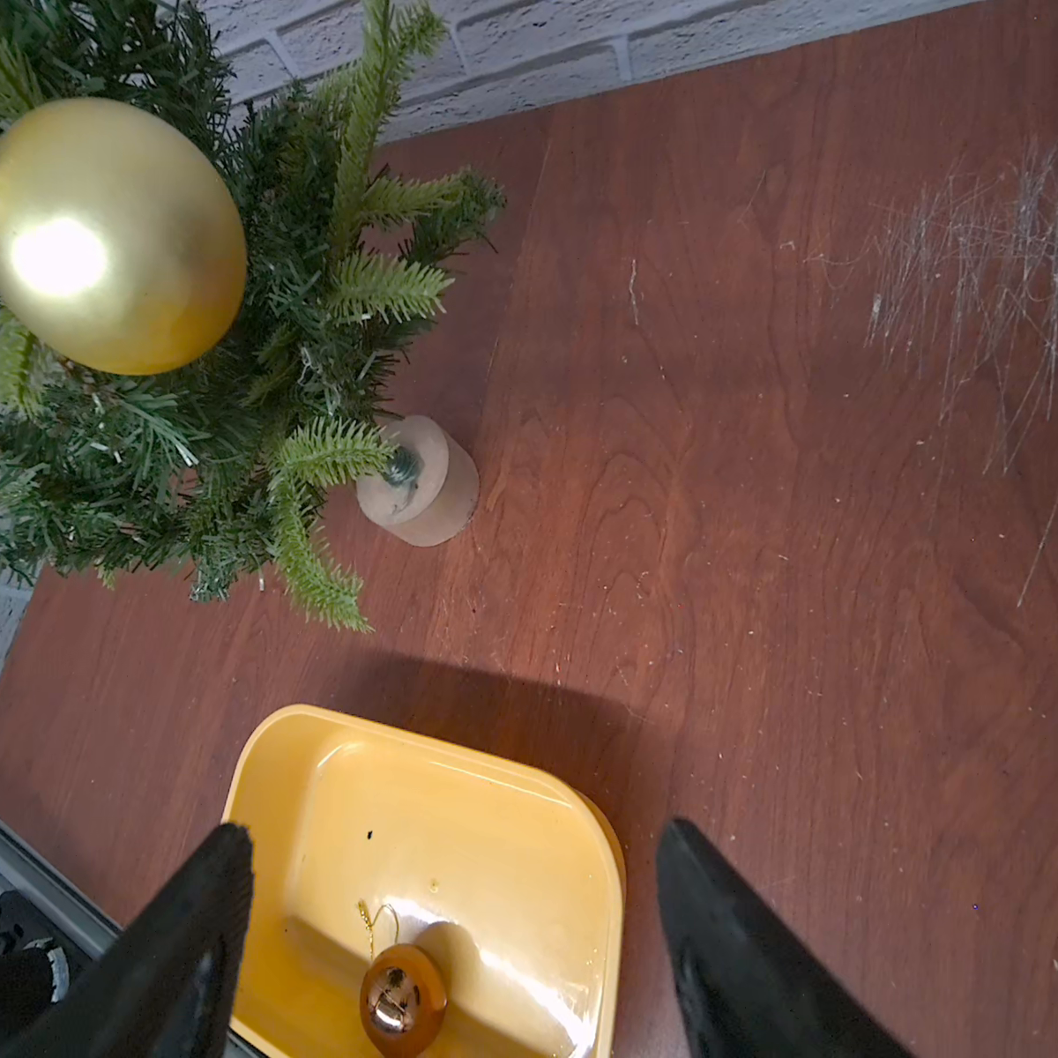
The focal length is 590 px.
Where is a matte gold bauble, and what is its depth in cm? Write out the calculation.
Location: (110, 229)
Endpoints: (24, 324), (199, 149)
Apparent span = √((199 − 24)² + (324 − 149)²) = 247 px
Physical span ≈ 5.4 cm
Distance = focal length × physical span / apparent span = 590 × 5.4 / 247 = 12.9 cm
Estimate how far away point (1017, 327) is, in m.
0.301
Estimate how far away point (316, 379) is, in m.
0.224
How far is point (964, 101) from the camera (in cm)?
34.5
